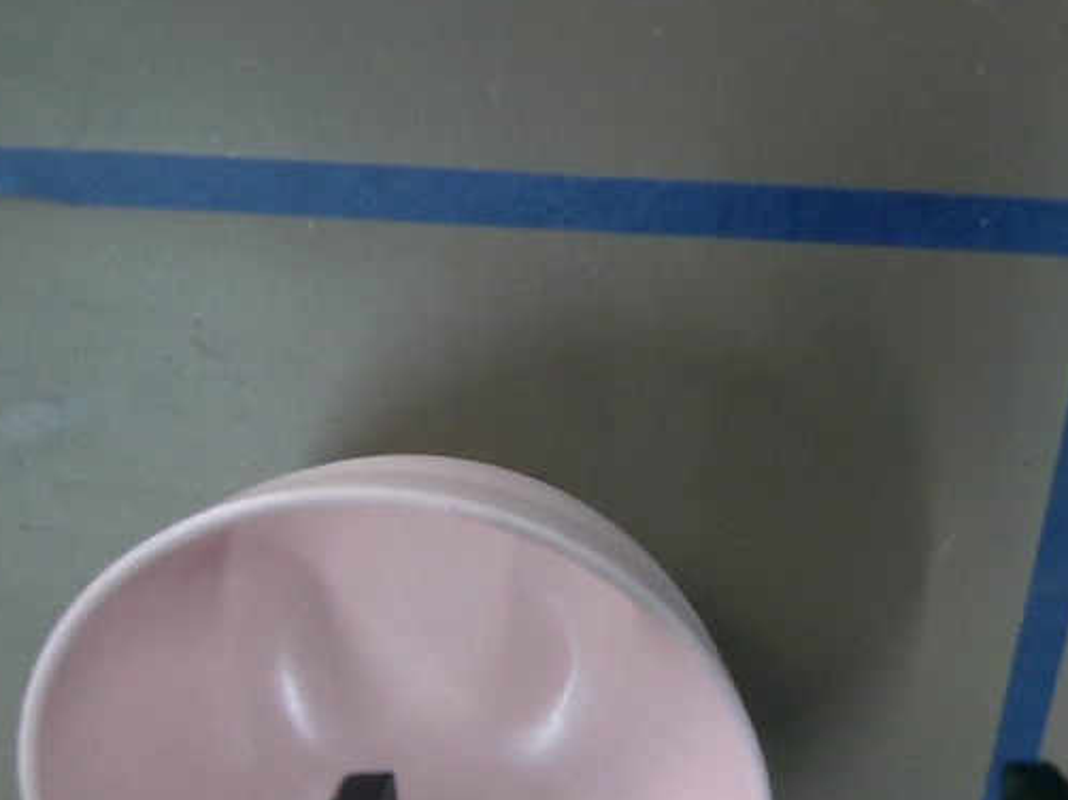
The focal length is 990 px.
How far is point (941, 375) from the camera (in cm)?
18.2
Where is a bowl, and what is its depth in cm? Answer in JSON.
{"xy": [401, 707], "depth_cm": 21.0}
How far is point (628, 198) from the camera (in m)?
0.173
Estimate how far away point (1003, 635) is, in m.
0.201
